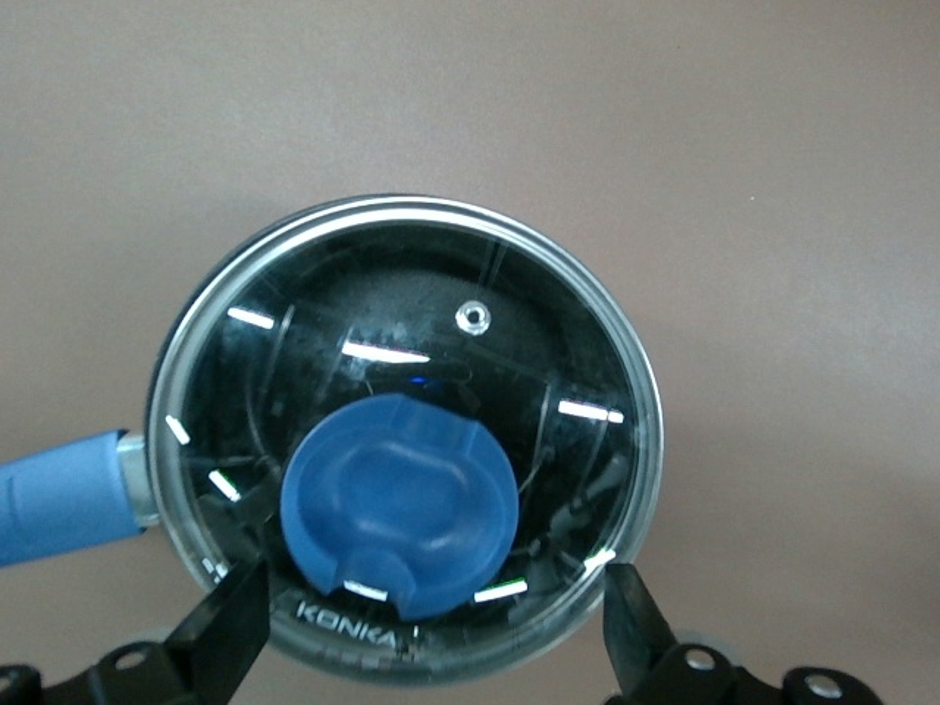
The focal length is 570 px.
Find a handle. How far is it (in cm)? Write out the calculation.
Position in the image: (63, 495)
Edge pixels: (50, 449), (72, 549)
Apparent span = √((72 - 50)² + (549 - 449)²) = 102 px
Actual span ≈ 3.5 cm
Distance = focal length × actual span / apparent span = 570 × 3.5 / 102 = 19.6 cm
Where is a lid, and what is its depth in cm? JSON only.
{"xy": [406, 403], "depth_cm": 15.0}
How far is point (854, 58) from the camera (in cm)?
28.0
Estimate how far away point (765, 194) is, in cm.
28.6
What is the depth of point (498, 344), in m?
0.196
